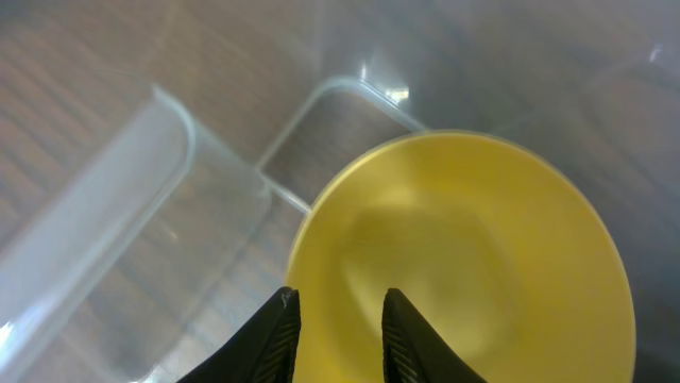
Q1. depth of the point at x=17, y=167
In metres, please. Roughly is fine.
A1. Roughly 0.16 m from the viewpoint.

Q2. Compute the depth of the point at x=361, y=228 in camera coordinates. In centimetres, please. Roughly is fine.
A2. Roughly 16 cm.

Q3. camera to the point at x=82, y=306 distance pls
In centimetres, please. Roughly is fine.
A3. Depth: 15 cm.

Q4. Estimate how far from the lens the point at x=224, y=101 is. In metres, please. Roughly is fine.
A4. I'd estimate 0.18 m.

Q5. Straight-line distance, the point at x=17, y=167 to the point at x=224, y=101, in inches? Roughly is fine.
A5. 4 in or so.

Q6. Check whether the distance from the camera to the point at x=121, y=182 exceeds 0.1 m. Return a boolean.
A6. True

